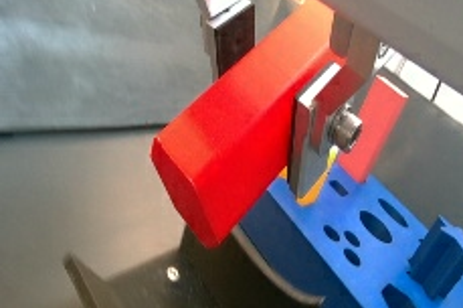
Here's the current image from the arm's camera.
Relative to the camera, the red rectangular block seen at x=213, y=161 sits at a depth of 4.1 in.
